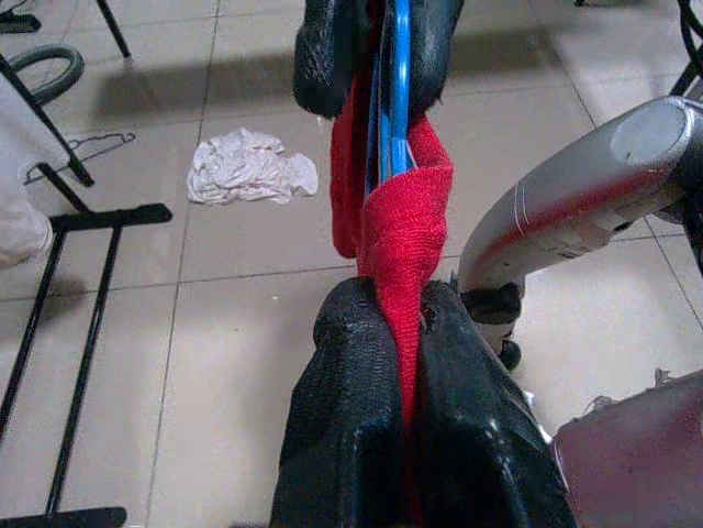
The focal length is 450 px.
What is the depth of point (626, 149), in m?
0.36
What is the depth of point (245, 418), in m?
0.89
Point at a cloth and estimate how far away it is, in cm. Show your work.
Location: (237, 165)
Endpoints: (191, 166), (314, 166)
Size in pixels = 314 - 191 = 123 px
Physical size ≈ 33.8 cm
Distance from the camera = focal length * physical size / size in pixels = 450 * 33.8 / 123 = 123.7 cm
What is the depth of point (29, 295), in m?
1.05
